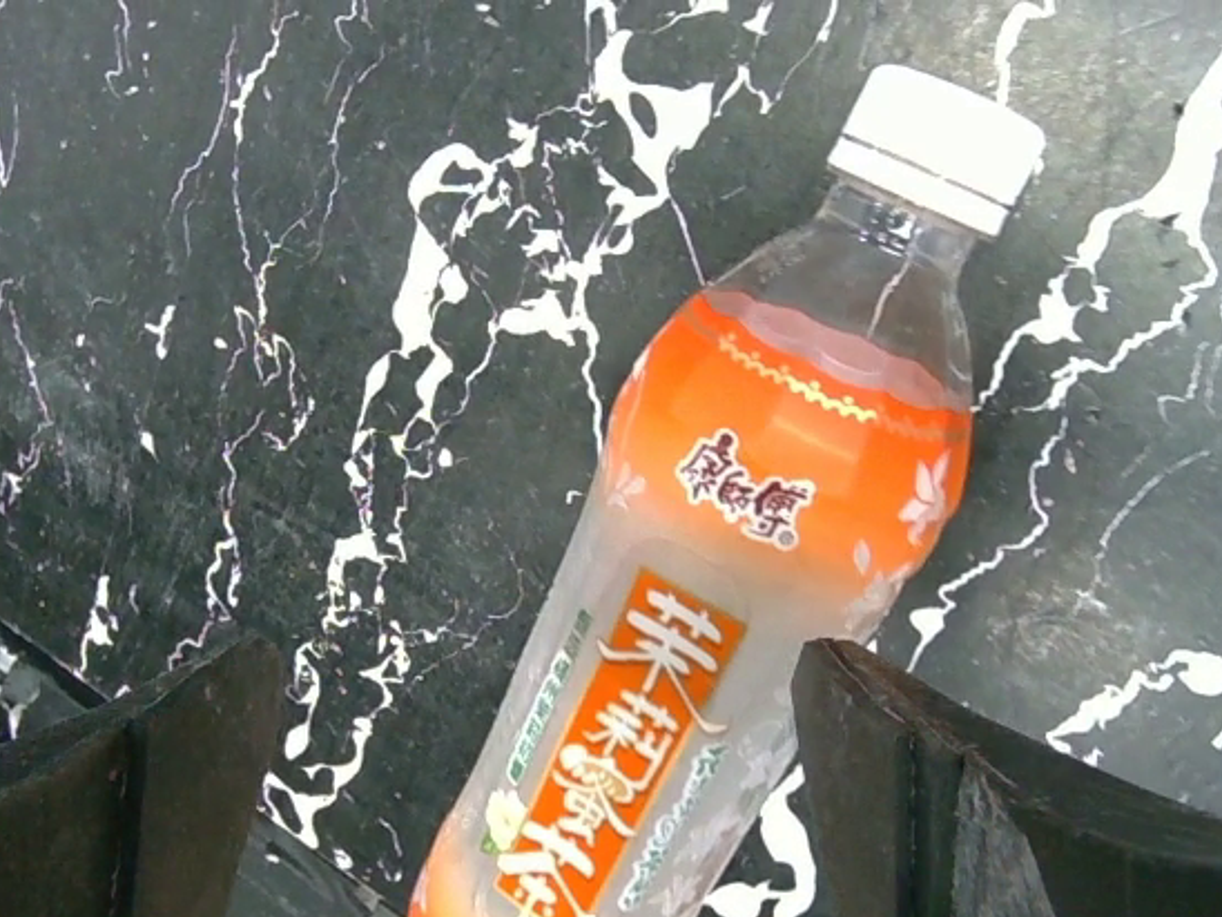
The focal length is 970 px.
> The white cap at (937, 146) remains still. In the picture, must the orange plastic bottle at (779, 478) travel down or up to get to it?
up
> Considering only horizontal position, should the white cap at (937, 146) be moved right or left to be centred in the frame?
left
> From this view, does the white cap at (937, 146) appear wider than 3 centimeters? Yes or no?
No
